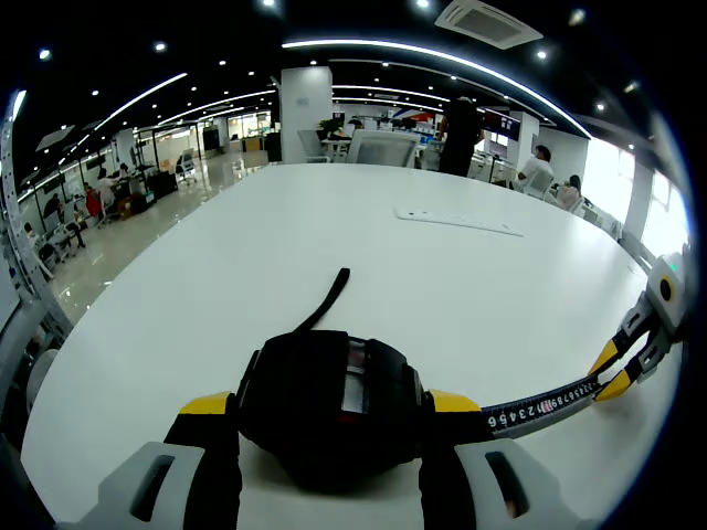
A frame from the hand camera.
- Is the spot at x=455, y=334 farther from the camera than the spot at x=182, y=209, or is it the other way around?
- That would be the spot at x=182, y=209.
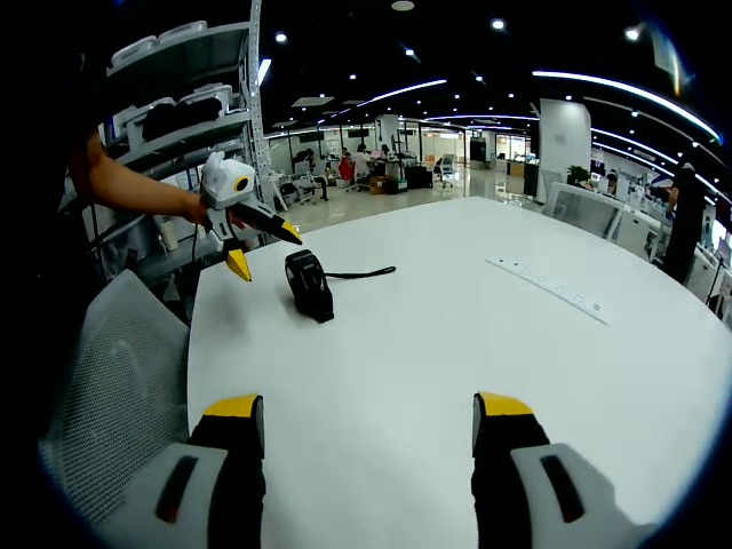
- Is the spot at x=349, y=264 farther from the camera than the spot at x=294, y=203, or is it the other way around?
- That would be the spot at x=294, y=203.
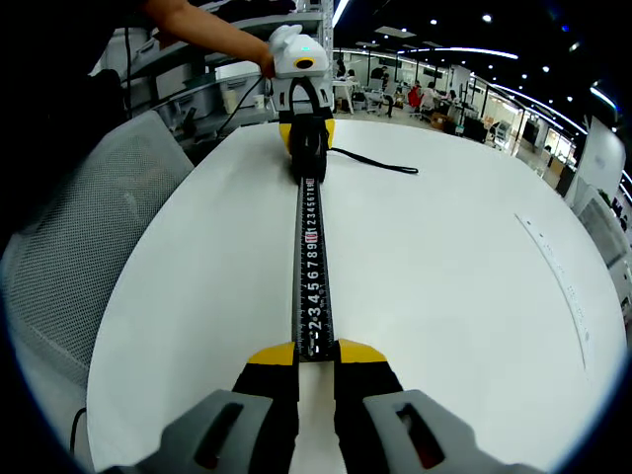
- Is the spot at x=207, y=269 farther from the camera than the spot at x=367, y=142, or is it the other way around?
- That would be the spot at x=367, y=142.
